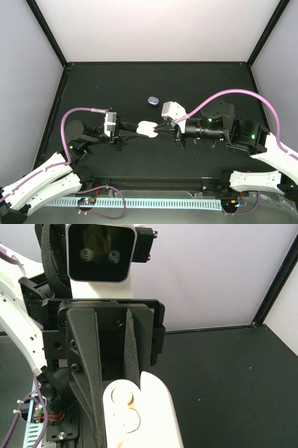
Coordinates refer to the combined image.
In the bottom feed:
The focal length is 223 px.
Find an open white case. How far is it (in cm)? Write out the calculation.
Position in the image: (157, 430)
Edge pixels: (105, 425), (177, 420)
Apparent size = √((177 − 105)² + (425 − 420)²) = 72 px
Physical size ≈ 3.7 cm
Depth = focal length × physical size ÷ apparent size = 223 × 3.7 ÷ 72 = 11.5 cm
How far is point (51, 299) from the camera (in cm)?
17.1
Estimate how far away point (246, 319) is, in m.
0.92
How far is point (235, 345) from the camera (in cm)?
76.6
